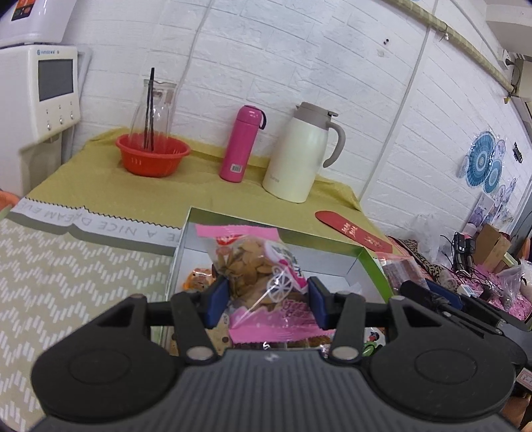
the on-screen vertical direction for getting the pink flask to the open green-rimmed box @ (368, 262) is down
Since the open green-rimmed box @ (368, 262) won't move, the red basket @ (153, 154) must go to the right in the image to meet it.
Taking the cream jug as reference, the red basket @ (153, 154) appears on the left side in the photo.
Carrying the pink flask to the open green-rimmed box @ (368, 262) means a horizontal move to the right in the frame.
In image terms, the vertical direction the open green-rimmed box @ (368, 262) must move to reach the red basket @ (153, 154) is up.
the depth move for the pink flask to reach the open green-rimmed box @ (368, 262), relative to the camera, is closer
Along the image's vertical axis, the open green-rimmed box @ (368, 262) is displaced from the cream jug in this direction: down.
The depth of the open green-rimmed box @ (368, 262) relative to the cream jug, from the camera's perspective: closer.
